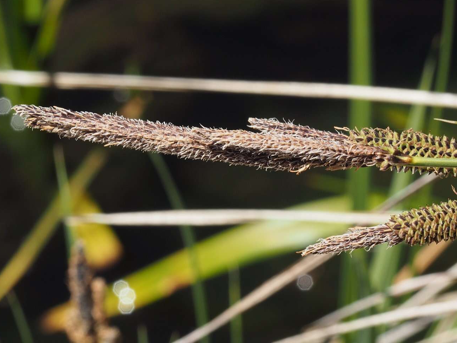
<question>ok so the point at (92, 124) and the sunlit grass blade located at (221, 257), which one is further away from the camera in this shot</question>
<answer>The sunlit grass blade located at (221, 257).</answer>
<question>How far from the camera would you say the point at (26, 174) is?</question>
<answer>Looks like 18.7 cm.</answer>
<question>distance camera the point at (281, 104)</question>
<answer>That's 22.3 cm.</answer>
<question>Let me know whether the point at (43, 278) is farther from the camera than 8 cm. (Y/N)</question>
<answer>Y</answer>
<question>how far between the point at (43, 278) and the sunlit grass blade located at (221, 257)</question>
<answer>Just about 4.7 cm.</answer>
